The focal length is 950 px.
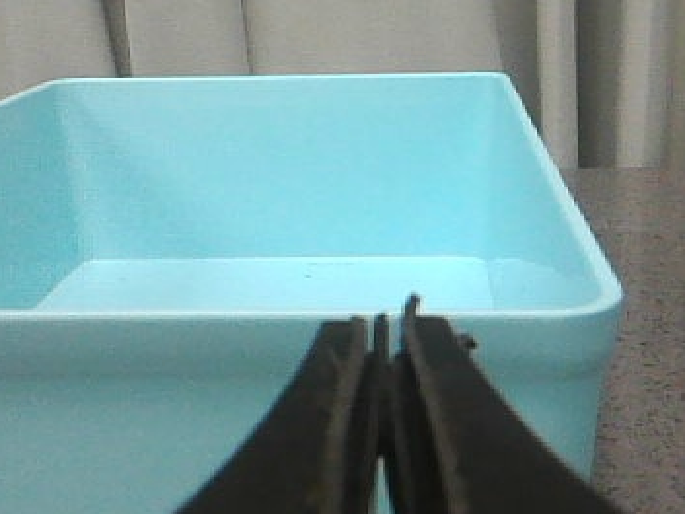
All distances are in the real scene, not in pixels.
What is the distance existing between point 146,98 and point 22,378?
1.035 feet

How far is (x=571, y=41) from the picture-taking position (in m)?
0.686

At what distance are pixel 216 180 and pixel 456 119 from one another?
13.2 centimetres

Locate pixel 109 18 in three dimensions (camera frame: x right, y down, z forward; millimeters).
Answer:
(-169, -173, 687)

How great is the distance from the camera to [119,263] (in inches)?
20.88

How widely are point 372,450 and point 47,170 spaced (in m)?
0.416

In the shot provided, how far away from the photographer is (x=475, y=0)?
668mm

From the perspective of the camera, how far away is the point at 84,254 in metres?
0.532

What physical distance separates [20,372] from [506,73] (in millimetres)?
564

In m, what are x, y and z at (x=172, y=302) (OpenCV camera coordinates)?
(-0.083, 0.022, 0.477)

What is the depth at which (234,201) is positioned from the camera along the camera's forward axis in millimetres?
517

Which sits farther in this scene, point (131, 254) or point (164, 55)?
point (164, 55)

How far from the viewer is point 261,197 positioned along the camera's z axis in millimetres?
514

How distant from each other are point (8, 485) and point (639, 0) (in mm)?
584

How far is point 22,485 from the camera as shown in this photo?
8.63 inches

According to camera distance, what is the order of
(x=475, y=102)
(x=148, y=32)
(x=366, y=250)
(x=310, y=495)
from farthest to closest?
(x=148, y=32), (x=366, y=250), (x=475, y=102), (x=310, y=495)

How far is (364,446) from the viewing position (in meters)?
0.101

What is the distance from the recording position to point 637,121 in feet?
2.310

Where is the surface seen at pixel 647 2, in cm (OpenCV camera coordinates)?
(22.0, -18.3, 66.9)

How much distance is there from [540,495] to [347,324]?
0.154 ft

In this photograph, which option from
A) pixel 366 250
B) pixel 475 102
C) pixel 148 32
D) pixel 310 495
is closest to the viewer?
pixel 310 495

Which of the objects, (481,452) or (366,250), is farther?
(366,250)

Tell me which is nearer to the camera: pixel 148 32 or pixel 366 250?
pixel 366 250
